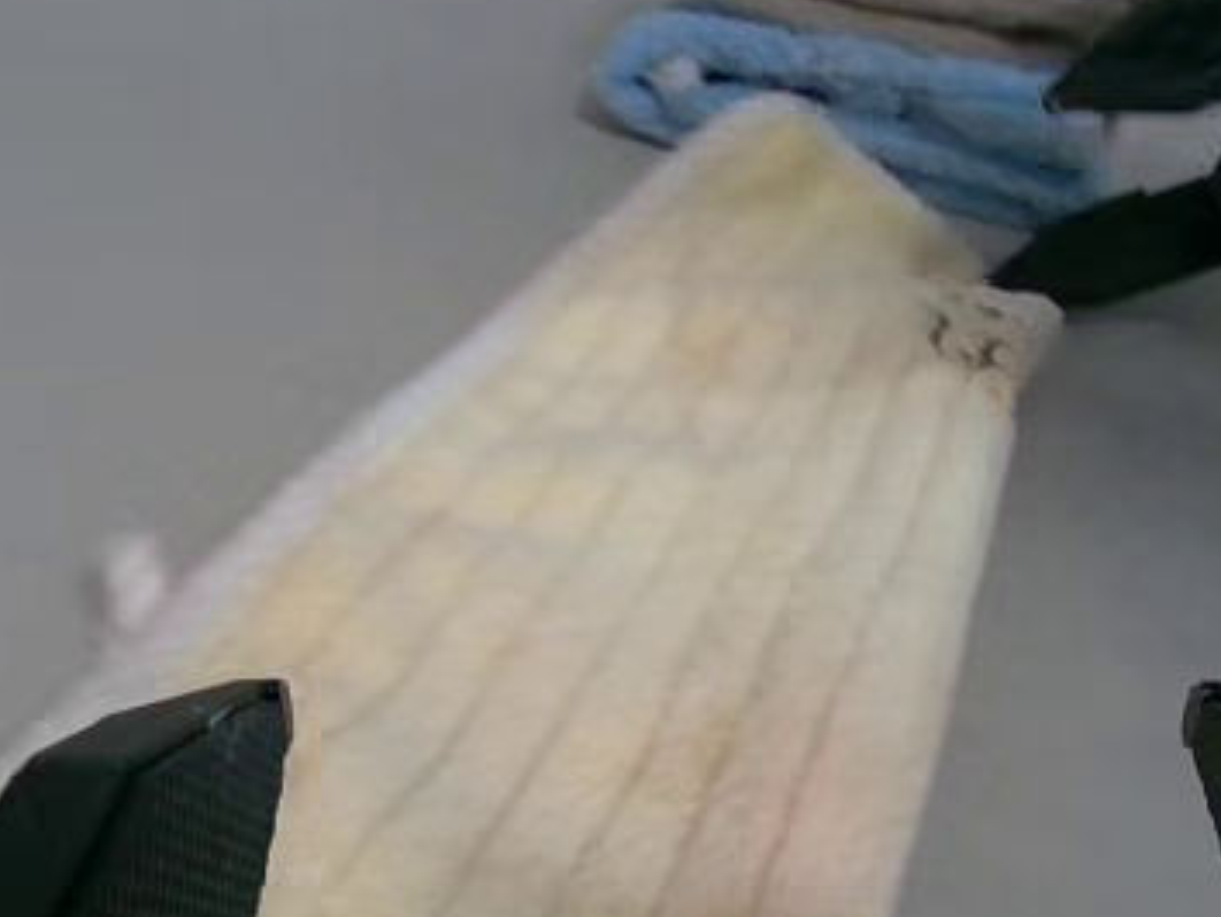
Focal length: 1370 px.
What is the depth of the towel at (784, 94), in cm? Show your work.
Actual size ≈ 15.7 cm
Endpoints: (604, 52), (1098, 168)
Apparent size = √((1098 − 604)² + (168 − 52)²) = 507 px
Depth = focal length × actual size ÷ apparent size = 1370 × 15.7 ÷ 507 = 42.4 cm
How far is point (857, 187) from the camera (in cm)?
38.3
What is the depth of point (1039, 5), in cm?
40.8
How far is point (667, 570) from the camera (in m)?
0.230
